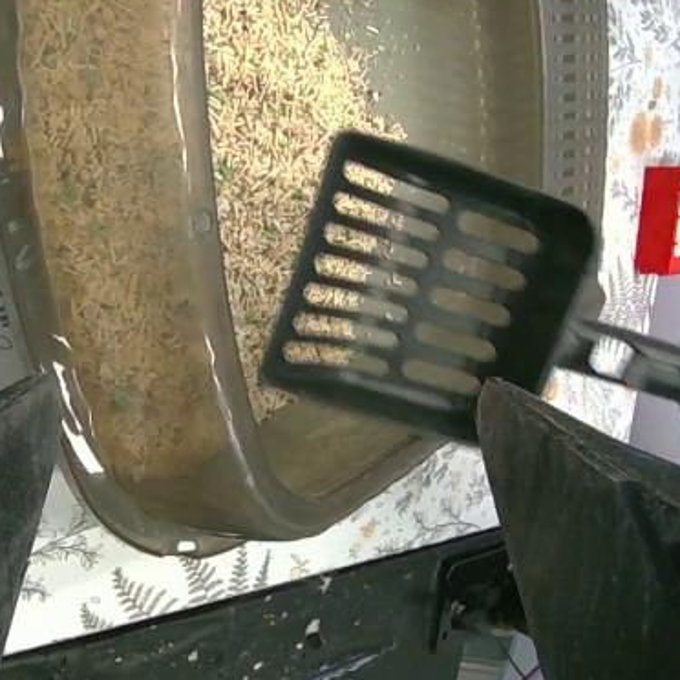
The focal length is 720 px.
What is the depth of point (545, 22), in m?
0.359
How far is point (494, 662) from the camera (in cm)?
58.1
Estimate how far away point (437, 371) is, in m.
0.267
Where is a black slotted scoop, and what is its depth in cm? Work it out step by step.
Pixel: (439, 276)
Edges: (393, 419), (473, 168)
Span in pixels = √((473 − 393)² + (419 − 168)²) = 263 px
Actual span ≈ 9.4 cm
Depth = focal length × actual span ÷ span in pixels = 720 × 9.4 ÷ 263 = 25.7 cm
